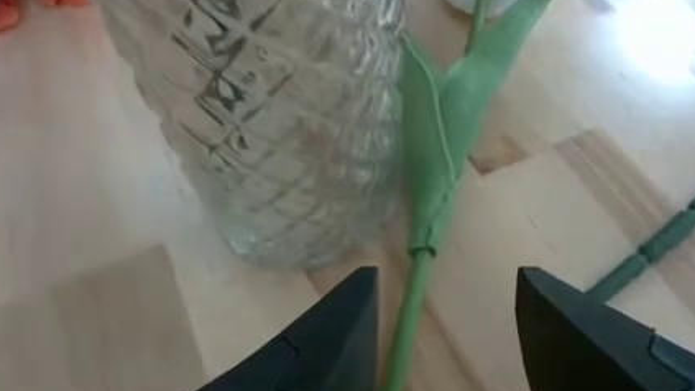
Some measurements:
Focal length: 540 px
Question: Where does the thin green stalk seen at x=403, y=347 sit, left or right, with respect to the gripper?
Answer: left

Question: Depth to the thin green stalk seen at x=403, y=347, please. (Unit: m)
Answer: 0.126

